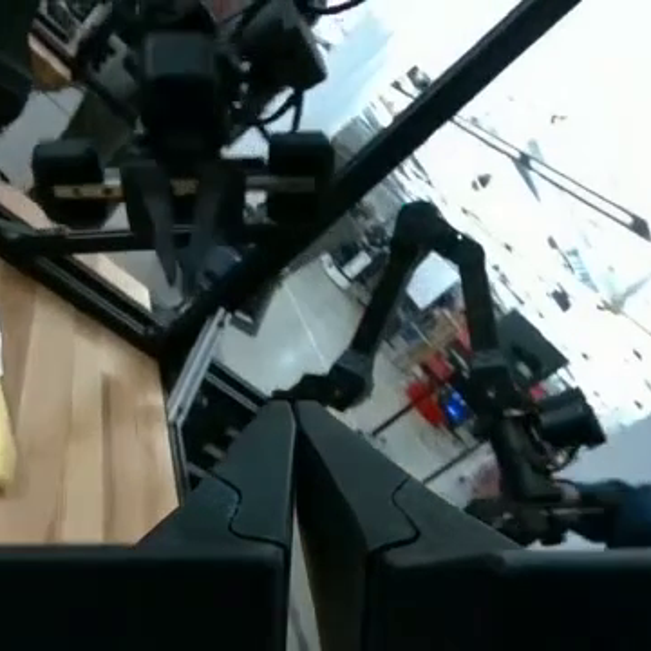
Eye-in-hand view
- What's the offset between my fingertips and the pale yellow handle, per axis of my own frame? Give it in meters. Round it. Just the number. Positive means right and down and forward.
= -0.19, 0.17, 0.28
